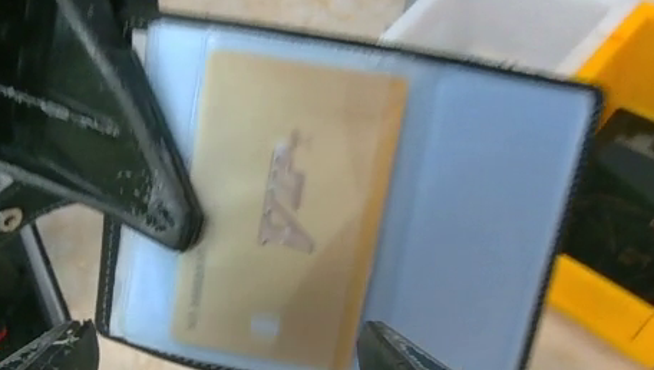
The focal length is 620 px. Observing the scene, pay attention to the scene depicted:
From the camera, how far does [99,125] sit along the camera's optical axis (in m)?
0.17

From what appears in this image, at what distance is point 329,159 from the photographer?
0.17m

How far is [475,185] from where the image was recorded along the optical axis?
183 mm

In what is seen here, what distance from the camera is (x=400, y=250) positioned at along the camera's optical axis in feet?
0.59

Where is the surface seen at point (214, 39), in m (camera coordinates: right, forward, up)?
(-0.030, 0.165, 0.038)

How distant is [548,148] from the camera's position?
0.19 metres

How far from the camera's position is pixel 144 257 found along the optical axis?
175 millimetres

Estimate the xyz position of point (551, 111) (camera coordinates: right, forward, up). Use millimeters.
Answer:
(63, 189, 20)

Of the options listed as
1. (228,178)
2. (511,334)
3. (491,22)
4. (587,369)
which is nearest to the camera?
(228,178)

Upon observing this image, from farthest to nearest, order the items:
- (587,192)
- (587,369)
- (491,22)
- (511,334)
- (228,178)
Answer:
(491,22) > (587,192) > (587,369) > (511,334) > (228,178)

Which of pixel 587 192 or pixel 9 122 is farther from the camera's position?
pixel 587 192

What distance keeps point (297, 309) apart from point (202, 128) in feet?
0.19

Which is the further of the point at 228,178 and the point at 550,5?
the point at 550,5

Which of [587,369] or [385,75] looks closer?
[385,75]

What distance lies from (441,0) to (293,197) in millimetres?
324

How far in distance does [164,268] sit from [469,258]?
88 mm

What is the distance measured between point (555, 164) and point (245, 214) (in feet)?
0.30

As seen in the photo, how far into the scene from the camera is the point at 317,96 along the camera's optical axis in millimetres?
168

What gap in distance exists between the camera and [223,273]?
0.17 meters

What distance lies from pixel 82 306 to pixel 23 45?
0.32 metres

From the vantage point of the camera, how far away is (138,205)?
0.549 ft

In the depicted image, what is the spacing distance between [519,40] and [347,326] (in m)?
0.36

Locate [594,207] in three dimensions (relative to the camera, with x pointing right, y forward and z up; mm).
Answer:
(166, 416, -15)
